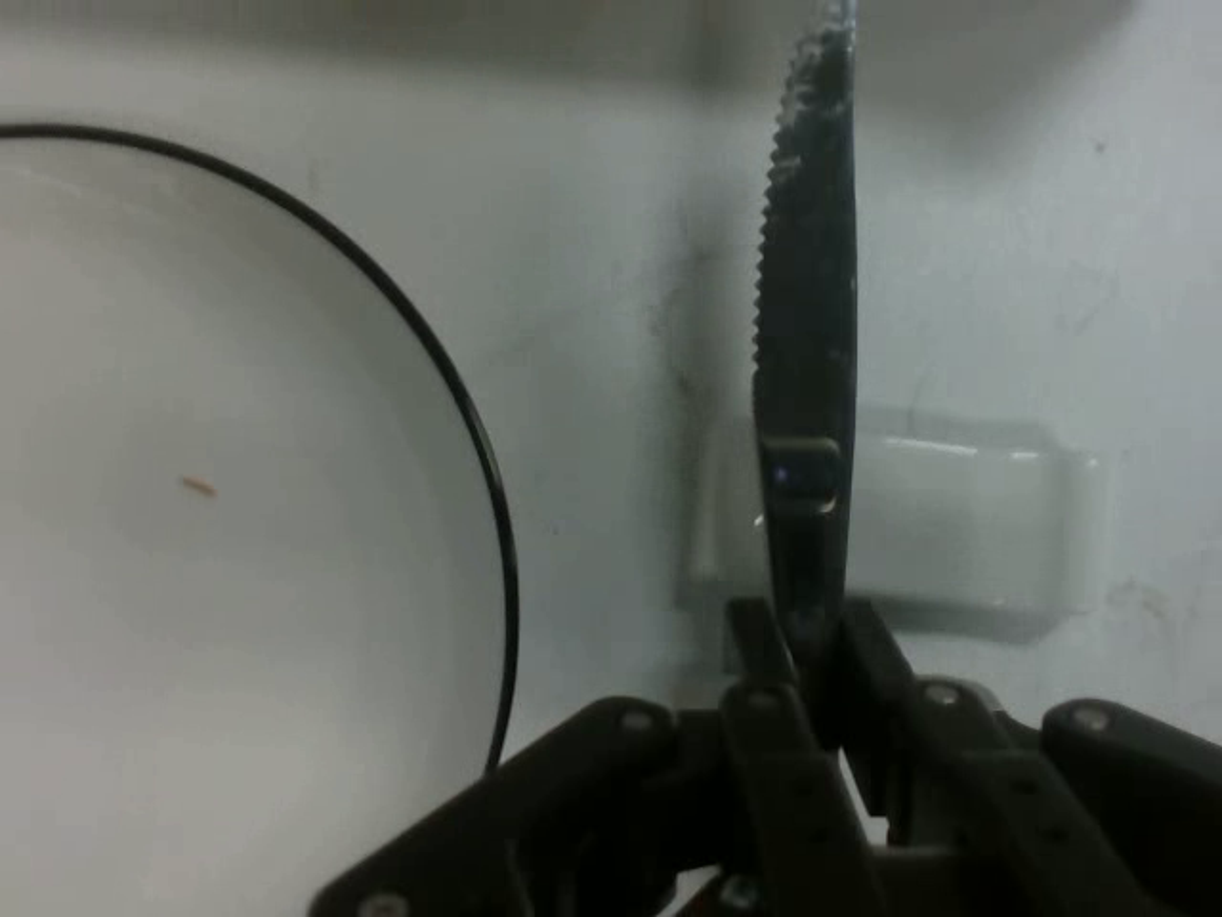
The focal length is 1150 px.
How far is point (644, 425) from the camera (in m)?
0.23
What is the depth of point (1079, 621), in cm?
22.3
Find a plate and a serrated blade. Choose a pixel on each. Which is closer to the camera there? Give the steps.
Plate: pixel (260, 587), depth ≈ 22.3 cm
Serrated blade: pixel (804, 386), depth ≈ 17.0 cm
Comparison: 17.0 < 22.3
Answer: serrated blade
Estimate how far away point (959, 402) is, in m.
0.23
